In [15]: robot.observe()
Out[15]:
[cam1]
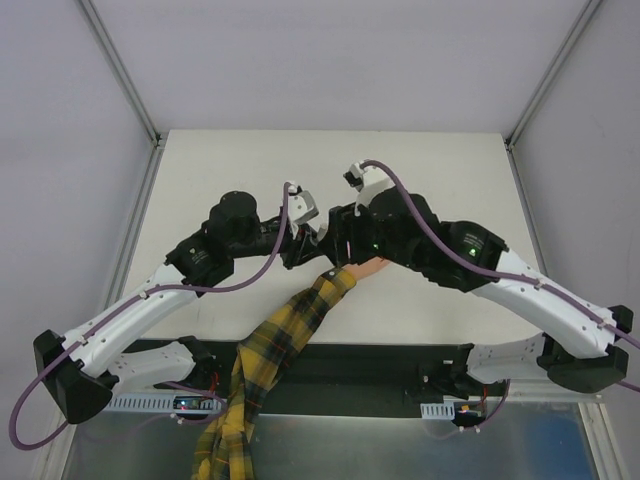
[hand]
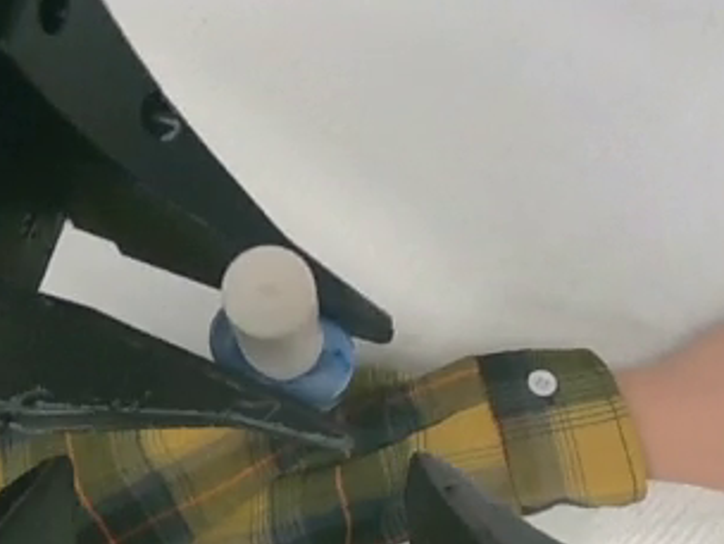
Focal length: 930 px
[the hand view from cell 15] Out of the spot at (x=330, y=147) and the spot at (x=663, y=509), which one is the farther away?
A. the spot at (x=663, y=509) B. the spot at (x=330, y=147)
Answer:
B
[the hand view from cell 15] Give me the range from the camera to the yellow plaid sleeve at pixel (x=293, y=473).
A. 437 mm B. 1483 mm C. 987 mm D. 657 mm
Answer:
A
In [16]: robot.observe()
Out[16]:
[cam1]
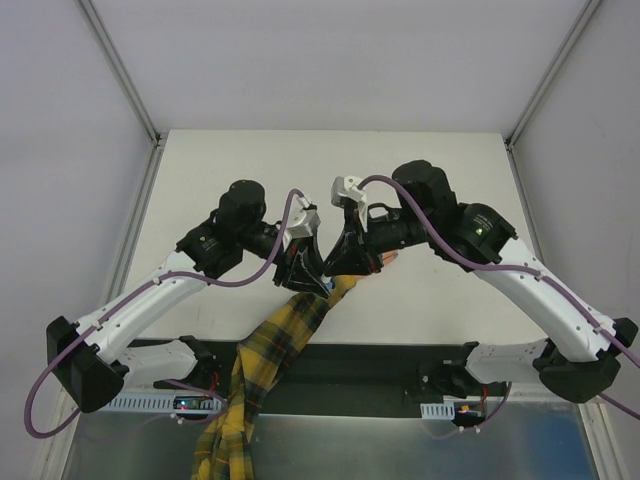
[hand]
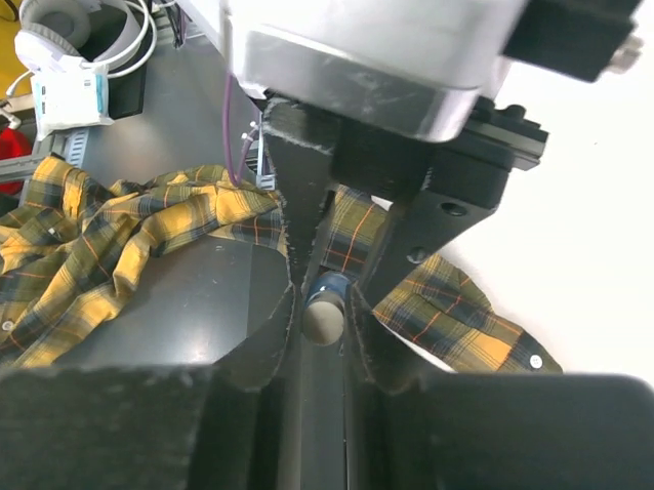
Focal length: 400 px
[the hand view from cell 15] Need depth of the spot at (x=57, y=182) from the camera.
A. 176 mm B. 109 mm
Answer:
A
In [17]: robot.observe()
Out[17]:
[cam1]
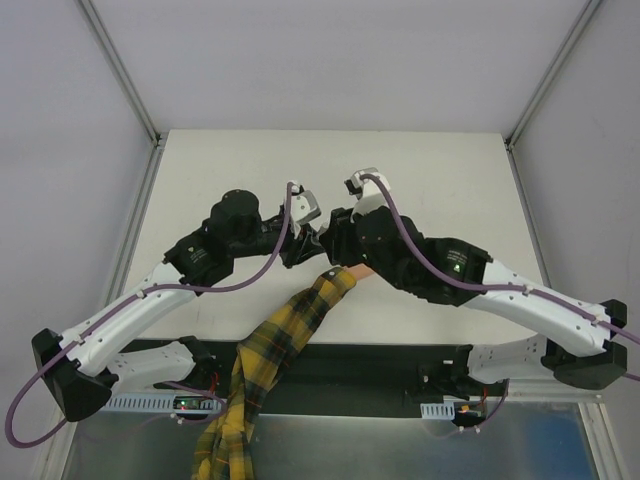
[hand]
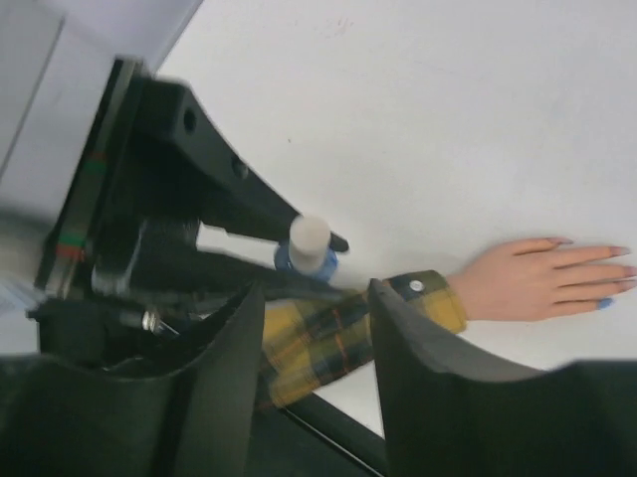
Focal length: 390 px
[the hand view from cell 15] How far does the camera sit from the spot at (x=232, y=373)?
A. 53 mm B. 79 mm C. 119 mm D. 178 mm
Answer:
D
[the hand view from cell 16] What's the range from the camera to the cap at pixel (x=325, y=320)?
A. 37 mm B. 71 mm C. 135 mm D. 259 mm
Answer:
C
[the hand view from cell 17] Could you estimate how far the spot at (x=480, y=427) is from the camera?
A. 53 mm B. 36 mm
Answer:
A
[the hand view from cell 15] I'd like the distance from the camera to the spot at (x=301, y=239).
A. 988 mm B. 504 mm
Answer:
B
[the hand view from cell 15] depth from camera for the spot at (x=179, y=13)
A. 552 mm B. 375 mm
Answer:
A
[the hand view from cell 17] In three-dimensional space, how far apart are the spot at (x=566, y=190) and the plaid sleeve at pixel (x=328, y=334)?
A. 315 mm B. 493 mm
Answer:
A
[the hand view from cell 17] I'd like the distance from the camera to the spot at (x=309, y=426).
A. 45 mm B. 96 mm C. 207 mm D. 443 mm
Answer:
D
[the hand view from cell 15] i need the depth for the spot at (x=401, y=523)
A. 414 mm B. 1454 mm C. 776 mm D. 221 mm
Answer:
A
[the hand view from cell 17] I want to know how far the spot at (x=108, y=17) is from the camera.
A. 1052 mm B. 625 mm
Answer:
B
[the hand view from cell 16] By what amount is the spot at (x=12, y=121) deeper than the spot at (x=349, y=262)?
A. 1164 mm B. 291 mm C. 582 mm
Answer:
B
